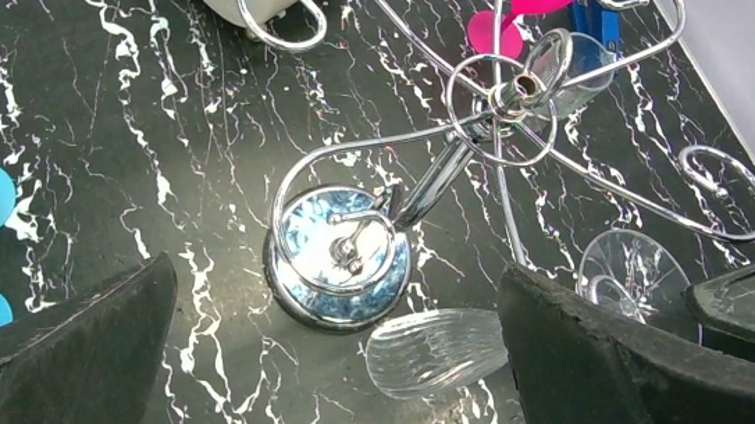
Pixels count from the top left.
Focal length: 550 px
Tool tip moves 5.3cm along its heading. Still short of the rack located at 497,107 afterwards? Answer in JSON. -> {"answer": true}
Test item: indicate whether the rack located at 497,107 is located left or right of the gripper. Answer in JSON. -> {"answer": "right"}
